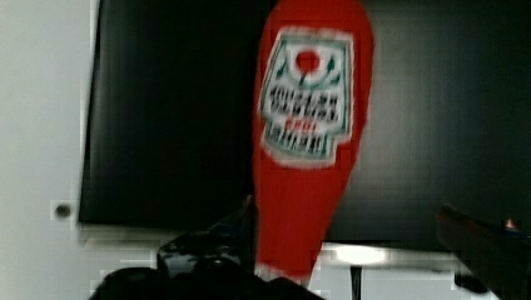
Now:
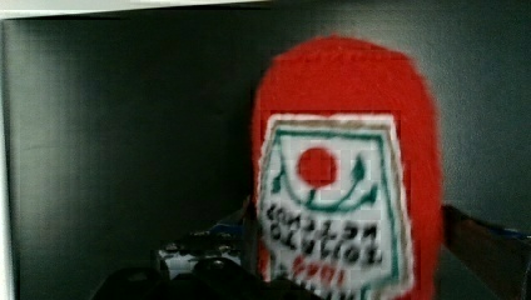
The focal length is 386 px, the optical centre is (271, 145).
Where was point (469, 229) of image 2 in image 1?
on the gripper
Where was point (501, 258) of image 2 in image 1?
on the gripper
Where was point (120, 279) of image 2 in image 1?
on the gripper
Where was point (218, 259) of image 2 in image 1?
on the gripper
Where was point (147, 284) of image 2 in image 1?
on the gripper
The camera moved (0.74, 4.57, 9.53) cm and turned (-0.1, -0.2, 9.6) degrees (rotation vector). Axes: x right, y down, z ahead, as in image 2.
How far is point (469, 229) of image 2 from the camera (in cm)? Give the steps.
In image 1: it moves with the camera, so can't triangulate
Depth ≈ 14.7 cm
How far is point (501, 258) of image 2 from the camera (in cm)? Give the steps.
In image 1: it moves with the camera, so can't triangulate
Depth ≈ 12.6 cm
